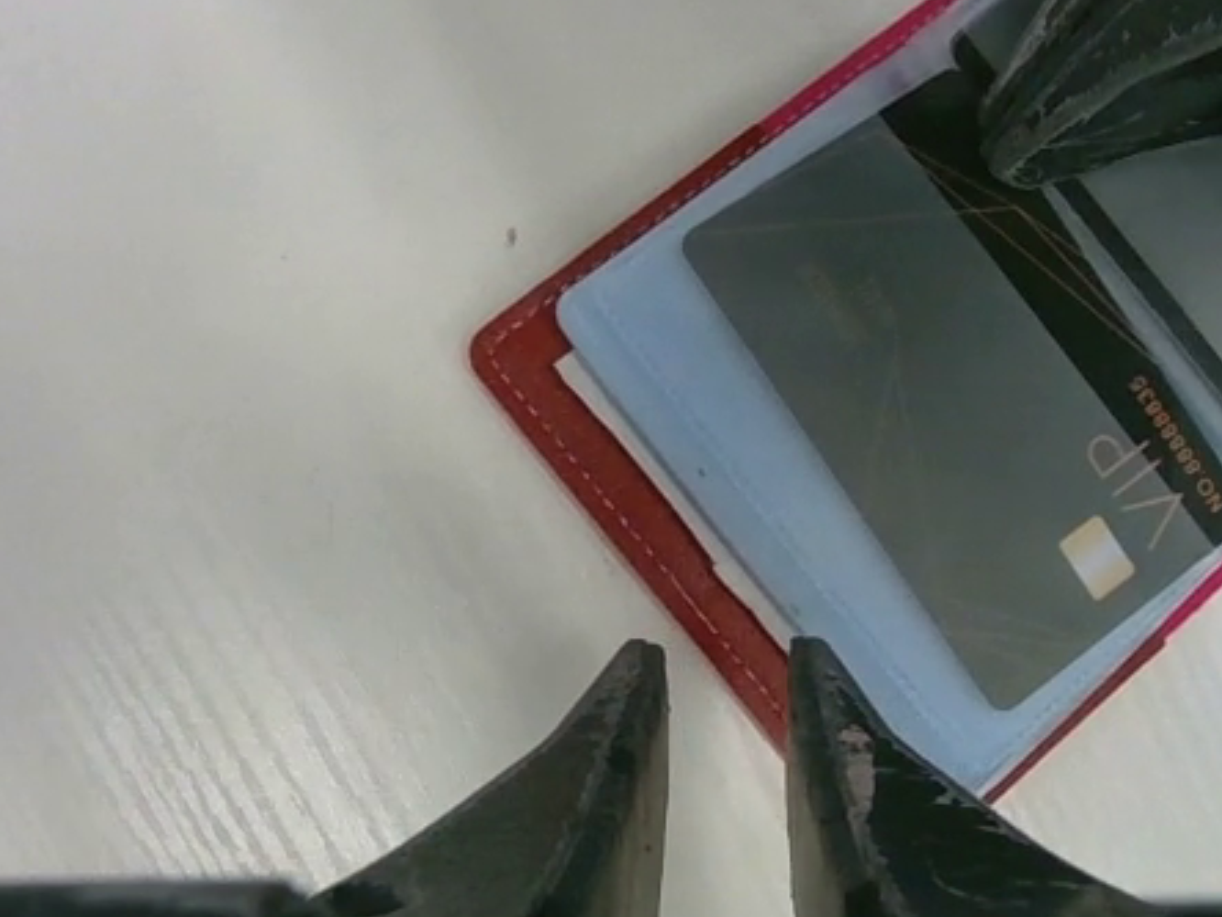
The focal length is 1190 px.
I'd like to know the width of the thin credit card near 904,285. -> roughly 52mm
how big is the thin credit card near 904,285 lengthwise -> Around 85mm, longest side.
